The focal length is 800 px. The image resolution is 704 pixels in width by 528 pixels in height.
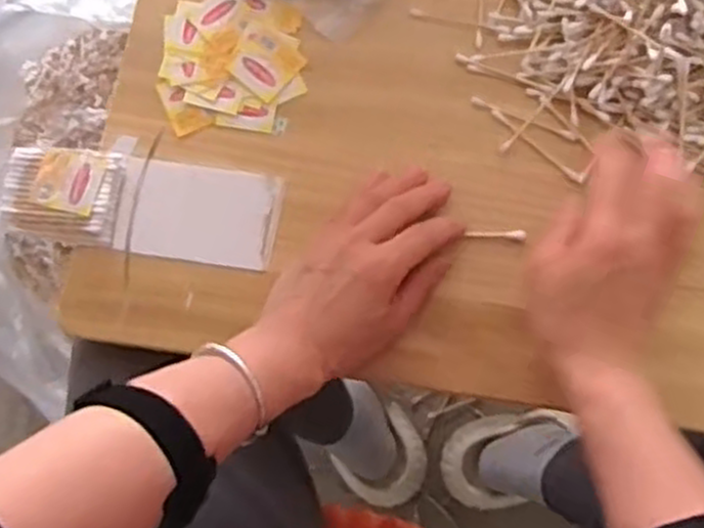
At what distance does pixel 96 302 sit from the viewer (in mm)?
503

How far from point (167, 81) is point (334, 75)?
0.109 metres

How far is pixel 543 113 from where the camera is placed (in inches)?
19.61

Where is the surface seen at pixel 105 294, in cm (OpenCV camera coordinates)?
(-14.9, 1.7, 50.1)

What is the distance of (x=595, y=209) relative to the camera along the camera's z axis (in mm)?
426

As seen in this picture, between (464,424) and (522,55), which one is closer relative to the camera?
(522,55)

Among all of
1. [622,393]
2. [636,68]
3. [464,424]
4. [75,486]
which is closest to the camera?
[75,486]

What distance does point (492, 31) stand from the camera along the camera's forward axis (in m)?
0.512

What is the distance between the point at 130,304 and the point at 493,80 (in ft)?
0.880

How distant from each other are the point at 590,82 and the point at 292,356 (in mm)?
250

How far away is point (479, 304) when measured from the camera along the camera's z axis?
487mm

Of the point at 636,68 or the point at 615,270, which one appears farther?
the point at 636,68

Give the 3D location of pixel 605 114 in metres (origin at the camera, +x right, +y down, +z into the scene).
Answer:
(0.160, -0.095, 0.490)

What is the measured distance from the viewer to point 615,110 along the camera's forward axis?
490mm

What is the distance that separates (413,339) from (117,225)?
7.75 inches

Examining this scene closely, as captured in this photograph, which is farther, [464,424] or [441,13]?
[464,424]

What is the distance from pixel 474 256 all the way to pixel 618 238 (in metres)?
0.098

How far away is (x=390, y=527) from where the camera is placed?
21.01 inches

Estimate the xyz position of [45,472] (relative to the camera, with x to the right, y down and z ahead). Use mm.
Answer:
(-123, 83, 338)

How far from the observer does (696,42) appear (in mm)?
469

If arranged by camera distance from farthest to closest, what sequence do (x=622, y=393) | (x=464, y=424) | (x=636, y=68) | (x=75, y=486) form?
(x=464, y=424)
(x=636, y=68)
(x=622, y=393)
(x=75, y=486)

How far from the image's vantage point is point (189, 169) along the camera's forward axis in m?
0.512

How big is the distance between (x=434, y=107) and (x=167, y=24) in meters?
0.187
